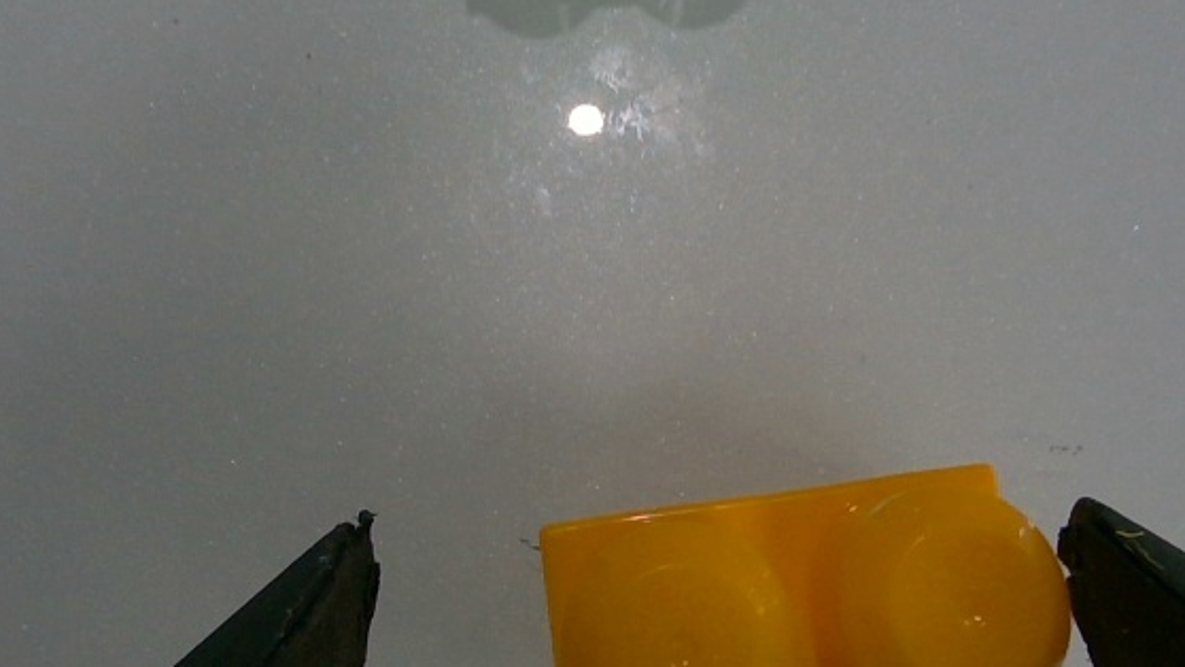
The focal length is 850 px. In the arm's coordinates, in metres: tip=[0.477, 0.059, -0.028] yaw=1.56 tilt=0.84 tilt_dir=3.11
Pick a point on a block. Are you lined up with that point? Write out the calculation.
Block: pixel (801, 617)
Spot straight below the gripper: (694, 509)
Gap right in the picture ≈ 0.013 m
Gap up in the picture ≈ -0.012 m
Picture right, in the arm's axes = (cos(yaw), sin(yaw)) = (cos(1.56), sin(1.56)) = (0.011, 1.000)
Picture up, in the arm's axes = (-sin(yaw), cos(yaw)) = (-1.000, 0.011)
Move = gap right · picture right + gap up · picture up = 0.013 · (0.011, 1.000) + (-0.012) · (-1.000, 0.011) = (0.012, 0.013) m
Goal = tip + move = (0.477, 0.059) + (0.012, 0.013) = (0.489, 0.072) m
Distance to move = √(0.012² + 0.013²) = 0.018 m
Lined up (within 0.02 m)? 0.018 < 0.02, so yes
